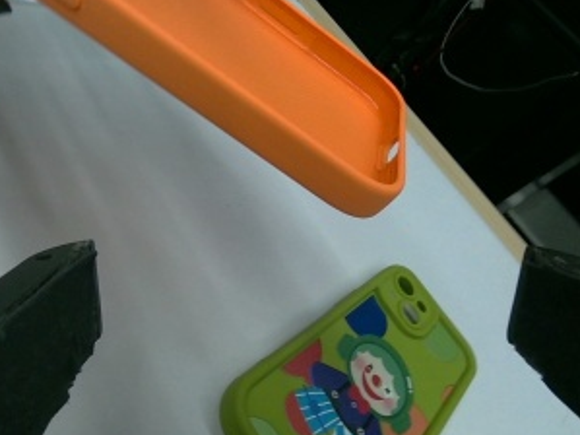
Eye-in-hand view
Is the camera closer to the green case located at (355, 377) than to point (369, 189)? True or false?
false
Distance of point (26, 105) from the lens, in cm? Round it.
roughly 19 cm
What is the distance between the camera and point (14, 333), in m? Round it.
roughly 0.06 m
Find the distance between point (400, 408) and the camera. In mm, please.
roughly 197 mm
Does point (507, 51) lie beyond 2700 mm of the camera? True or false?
false
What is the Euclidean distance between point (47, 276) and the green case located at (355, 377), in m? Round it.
roughly 0.16 m
